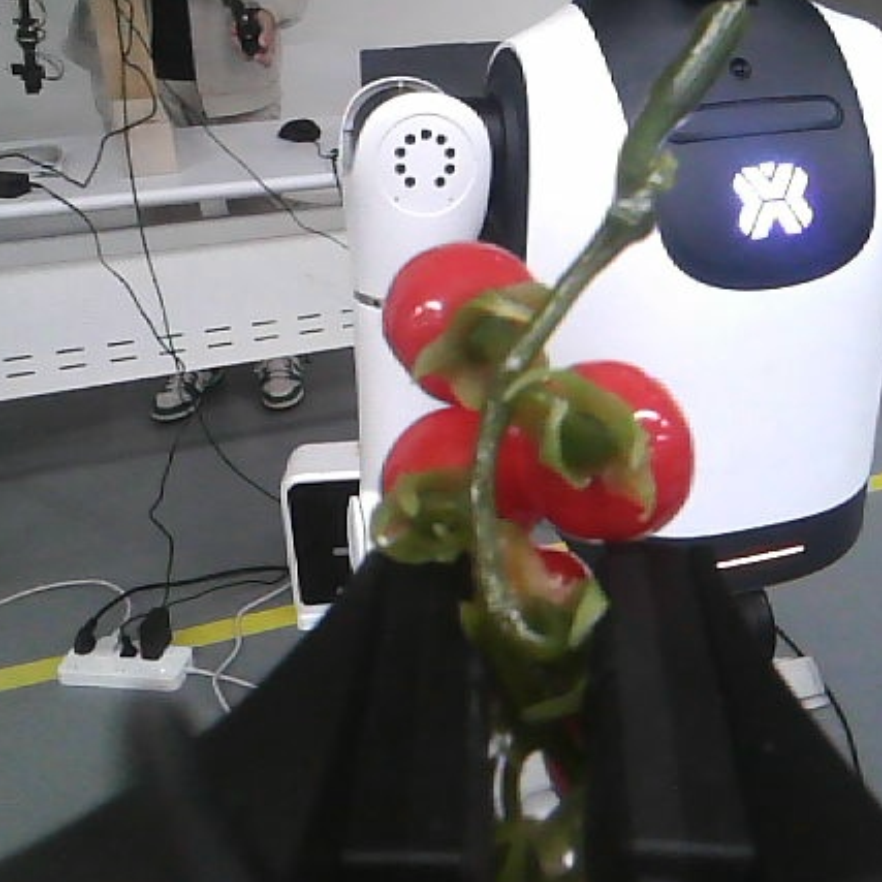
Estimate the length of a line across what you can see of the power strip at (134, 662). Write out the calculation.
Physical size: about 22.8 cm
Edges: (63, 659), (191, 665)
Size in pixels = sqrt((191 - 63)^2 + (665 - 659)^2) = 128 px
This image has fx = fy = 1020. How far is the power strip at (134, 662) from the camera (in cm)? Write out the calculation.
Depth = focal length * physical size / size in pixels = 1020 * 22.8 / 128 = 181.7 cm
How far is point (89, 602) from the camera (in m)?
2.055
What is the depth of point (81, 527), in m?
2.286
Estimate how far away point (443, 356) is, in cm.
12.0
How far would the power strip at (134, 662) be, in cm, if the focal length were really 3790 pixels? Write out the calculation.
Depth = focal length * physical size / size in pixels = 3790 * 22.8 / 128 = 675.1 cm
